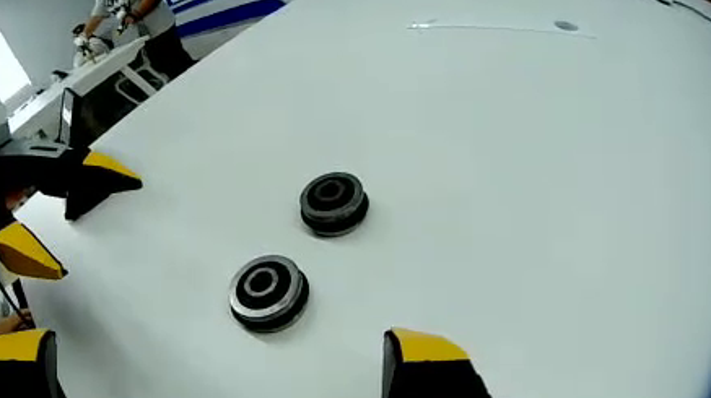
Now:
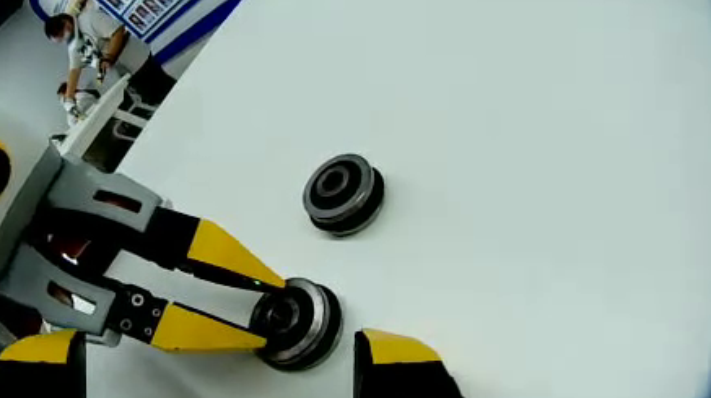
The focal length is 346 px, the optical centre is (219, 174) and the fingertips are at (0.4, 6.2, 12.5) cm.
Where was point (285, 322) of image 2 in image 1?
[261, 287]
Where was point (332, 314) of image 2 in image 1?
[302, 293]
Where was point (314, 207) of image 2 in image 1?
[308, 205]
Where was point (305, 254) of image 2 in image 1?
[288, 241]
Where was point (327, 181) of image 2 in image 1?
[325, 188]
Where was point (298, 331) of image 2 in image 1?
[271, 298]
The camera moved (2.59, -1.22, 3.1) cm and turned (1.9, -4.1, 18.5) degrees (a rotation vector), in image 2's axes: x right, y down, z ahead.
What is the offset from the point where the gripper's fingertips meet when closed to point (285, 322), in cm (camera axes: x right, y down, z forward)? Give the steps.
Match in image 1: (261, 287)
Lens distortion: too large to triangulate
Estimated depth ~ 13.7 cm
Right of the camera ~ 2.8 cm
Down from the camera ~ 6.4 cm
From the fingertips = (right, down, depth) - fingertips = (2.8, 6.4, 13.7) - (0.4, 6.2, 12.5) = (2.4, 0.2, 1.2) cm
Between the fingers? maybe
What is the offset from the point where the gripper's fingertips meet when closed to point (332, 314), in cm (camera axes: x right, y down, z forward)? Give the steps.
Match in image 1: (302, 293)
Lens distortion: too large to triangulate
Estimated depth ~ 13.1 cm
Right of the camera ~ 4.7 cm
Down from the camera ~ 5.9 cm
From the fingertips = (right, down, depth) - fingertips = (4.7, 5.9, 13.1) - (0.4, 6.2, 12.5) = (4.3, -0.3, 0.6) cm
Between the fingers? maybe
